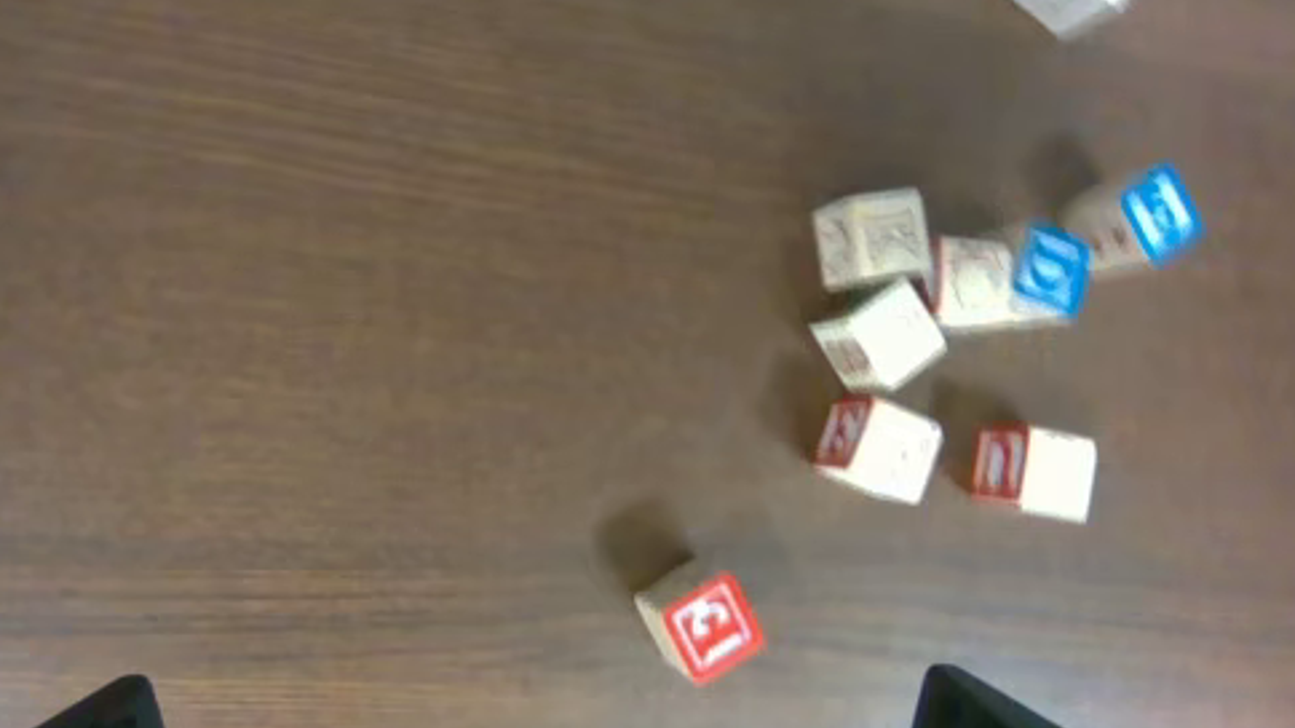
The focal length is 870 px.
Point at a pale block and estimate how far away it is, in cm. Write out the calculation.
Pixel: (884, 341)
Edge pixels: (836, 368), (926, 314)
Apparent span = sqrt((926 - 836)**2 + (368 - 314)**2) = 105 px
True span ~ 3.8 cm
Distance from the camera = focal length * true span / apparent span = 870 * 3.8 / 105 = 31.5 cm
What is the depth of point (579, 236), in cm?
32.7
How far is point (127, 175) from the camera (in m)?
0.294
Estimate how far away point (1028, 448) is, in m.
0.332
